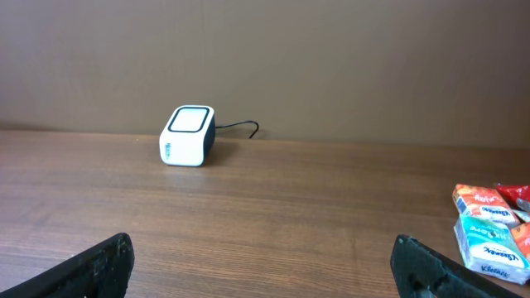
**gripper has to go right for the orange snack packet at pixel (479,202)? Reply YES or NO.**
YES

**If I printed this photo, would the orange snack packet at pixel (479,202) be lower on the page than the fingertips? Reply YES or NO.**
NO

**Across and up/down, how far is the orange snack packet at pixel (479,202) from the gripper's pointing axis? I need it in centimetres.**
29.5cm right; 14.7cm down

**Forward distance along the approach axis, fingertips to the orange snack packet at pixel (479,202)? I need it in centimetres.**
23.1cm

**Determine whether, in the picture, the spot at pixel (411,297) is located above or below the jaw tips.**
below

